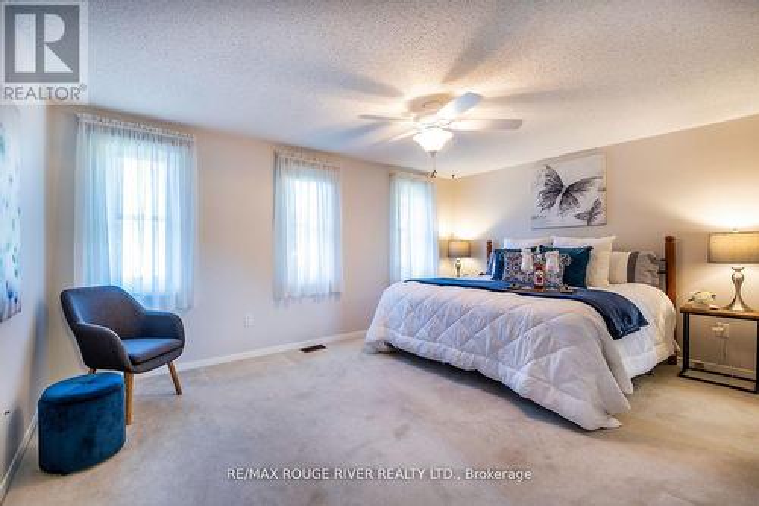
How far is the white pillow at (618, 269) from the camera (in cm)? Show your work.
Endpoints: (620, 251), (618, 283)
Real span ~ 33.5 cm
Span in the image = sqrt((620 - 618)**2 + (283 - 251)**2) = 32 px
Focal length ~ 350 px
Distance from the camera = focal length * real span / span in the image = 350 * 33.5 / 32 = 366.4 cm
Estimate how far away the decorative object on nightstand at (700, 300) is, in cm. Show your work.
Endpoints: (687, 301), (717, 305)
Real span ~ 27.2 cm
Span in the image = sqrt((717 - 687)**2 + (305 - 301)**2) = 30 px
Distance from the camera = focal length * real span / span in the image = 350 * 27.2 / 30 = 317.3 cm
